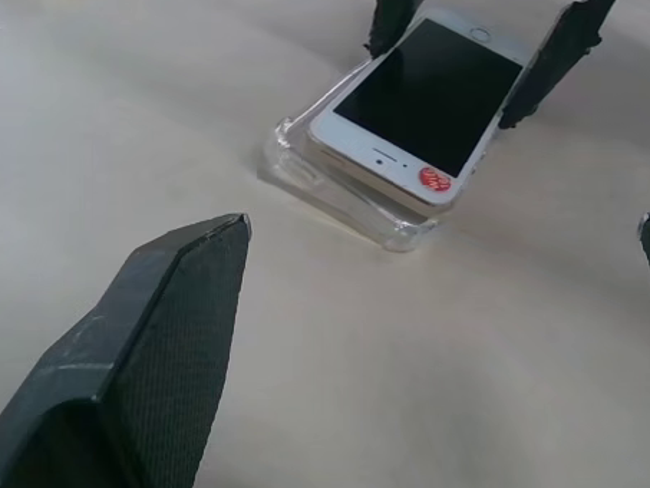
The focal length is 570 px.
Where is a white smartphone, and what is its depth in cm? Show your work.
Position in the image: (412, 125)
Endpoints: (365, 68), (487, 142)
Apparent size = sqrt((487 - 365)^2 + (142 - 68)^2) = 143 px
True size ≈ 5.5 cm
Distance from the camera = focal length * true size / apparent size = 570 * 5.5 / 143 = 21.9 cm
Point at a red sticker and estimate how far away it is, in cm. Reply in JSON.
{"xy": [434, 180], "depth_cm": 18.4}
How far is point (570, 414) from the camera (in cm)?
13.7
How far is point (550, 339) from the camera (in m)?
0.152
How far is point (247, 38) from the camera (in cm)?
22.1
